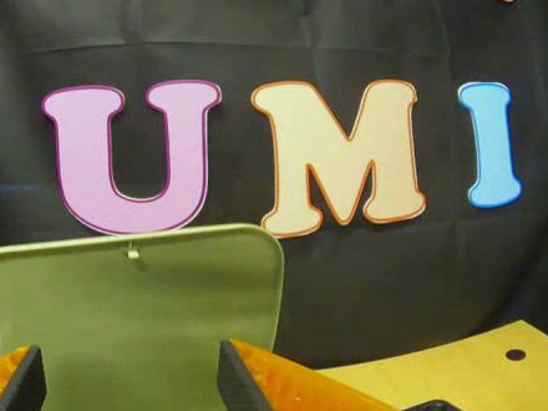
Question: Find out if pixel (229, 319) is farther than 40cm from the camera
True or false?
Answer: false

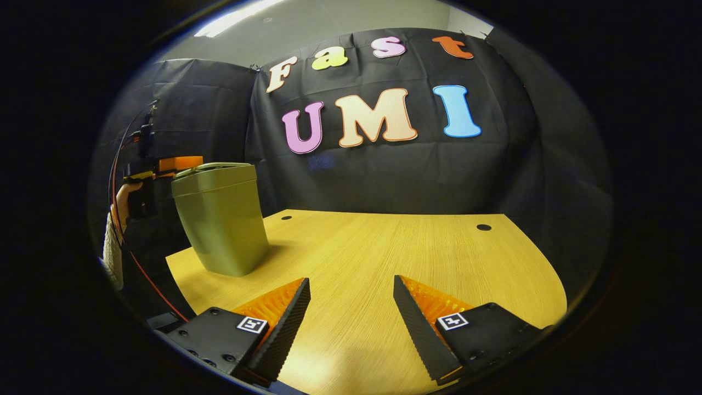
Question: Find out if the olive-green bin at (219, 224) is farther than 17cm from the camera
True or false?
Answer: true

